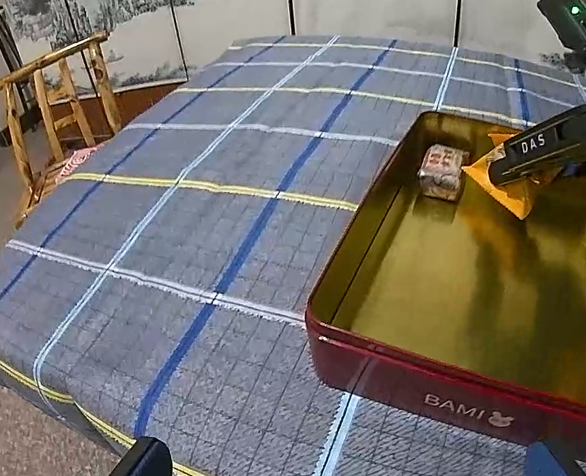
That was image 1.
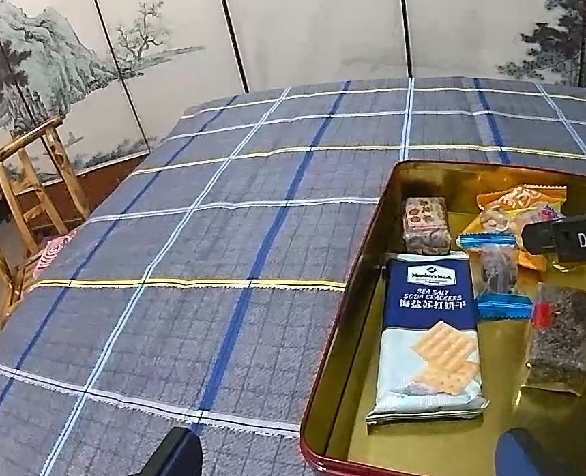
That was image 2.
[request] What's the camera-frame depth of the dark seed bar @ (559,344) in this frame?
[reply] 17.9 cm
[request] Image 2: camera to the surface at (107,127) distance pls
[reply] 155.1 cm
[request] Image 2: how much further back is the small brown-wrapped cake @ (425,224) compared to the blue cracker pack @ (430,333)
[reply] 6.5 cm
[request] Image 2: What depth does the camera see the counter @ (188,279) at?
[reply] 33.6 cm
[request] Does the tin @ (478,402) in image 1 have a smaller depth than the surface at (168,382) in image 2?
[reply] Yes
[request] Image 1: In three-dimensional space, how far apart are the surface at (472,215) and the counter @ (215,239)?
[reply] 19.6 cm
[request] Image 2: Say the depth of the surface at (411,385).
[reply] 19.3 cm
